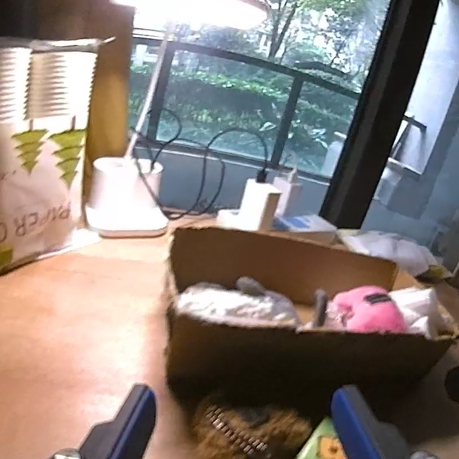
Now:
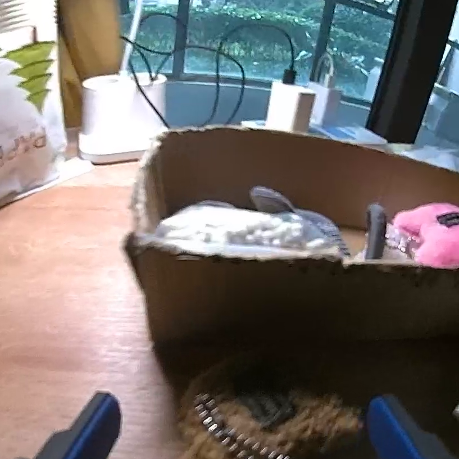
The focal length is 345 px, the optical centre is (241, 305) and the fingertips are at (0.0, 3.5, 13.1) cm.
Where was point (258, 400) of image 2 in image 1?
[246, 410]
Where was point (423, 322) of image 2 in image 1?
[354, 368]
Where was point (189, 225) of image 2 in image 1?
[200, 301]
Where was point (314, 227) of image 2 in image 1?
[278, 305]
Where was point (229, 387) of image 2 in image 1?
[228, 403]
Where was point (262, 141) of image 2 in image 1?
[243, 239]
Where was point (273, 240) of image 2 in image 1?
[254, 314]
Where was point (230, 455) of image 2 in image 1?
[231, 442]
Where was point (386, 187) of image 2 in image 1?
[331, 272]
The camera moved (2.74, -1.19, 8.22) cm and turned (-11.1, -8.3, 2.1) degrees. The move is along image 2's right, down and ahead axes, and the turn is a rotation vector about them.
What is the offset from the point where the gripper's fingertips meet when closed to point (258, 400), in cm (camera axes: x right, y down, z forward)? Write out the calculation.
In image 1: (246, 410)
Lens distortion: small
Without the rotation = (246, 410) rotated by (11.1, 8.3, -2.1) degrees = (298, 340)
Shift in y = 340 - 400 = -60 px
Pixels from centre = 340 - 305 = 35 px
Depth = (focal length · move down - pixels from centre · move ahead) / shift = (345 · (-1.19) - 35 · 8.22) / (-60) = (-410.55 - 287.7) / (-60) = -698.25 / (-60) = 11.6 cm
Right of the camera = (x - centre x) · depth / focal length = (258 - 241) · 11.6 / 345 = 0.6 cm
Down from the camera = (y - centre y) · depth / focal length = (400 - 305) · 11.6 / 345 = 3.2 cm
From the fingertips = (right, down, depth) - fingertips = (0.6, 3.2, 11.6) - (0.0, 3.5, 13.1) = (0.6, -0.3, -1.5) cm
Between the fingers? yes
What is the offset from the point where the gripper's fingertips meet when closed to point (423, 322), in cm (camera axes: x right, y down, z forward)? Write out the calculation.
In image 1: (354, 368)
Lens distortion: too large to triangulate
Depth ≈ 17.0 cm
Right of the camera ≈ 10.0 cm
Down from the camera ≈ 0.9 cm
From the fingertips = (right, down, depth) - fingertips = (10.0, 0.9, 17.0) - (0.0, 3.5, 13.1) = (10.0, -2.6, 3.9) cm
Between the fingers? no
